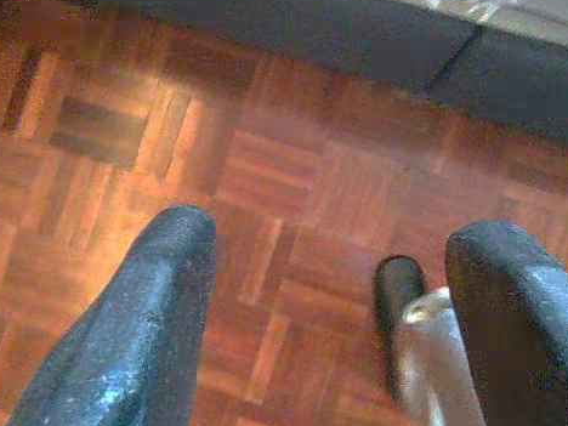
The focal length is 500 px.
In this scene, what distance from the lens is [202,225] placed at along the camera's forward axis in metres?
0.095

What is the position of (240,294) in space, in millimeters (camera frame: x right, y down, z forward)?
(-63, 116, 695)

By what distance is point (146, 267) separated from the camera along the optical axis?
0.073 m

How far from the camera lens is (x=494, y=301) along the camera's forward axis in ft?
0.264

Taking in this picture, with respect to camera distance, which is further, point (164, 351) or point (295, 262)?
point (295, 262)

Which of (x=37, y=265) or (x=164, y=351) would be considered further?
(x=37, y=265)

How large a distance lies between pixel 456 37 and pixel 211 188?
0.380m

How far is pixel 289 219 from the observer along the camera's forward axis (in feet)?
2.280

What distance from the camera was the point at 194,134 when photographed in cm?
69.7

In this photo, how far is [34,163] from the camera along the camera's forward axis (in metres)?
0.705

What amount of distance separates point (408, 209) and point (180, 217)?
62.8 centimetres

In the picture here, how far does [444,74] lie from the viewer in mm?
595

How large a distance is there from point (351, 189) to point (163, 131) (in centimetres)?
28.2

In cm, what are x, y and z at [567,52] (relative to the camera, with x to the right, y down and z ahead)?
(26.4, -15.0, 44.4)

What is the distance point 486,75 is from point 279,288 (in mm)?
385

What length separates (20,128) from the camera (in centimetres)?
70.9
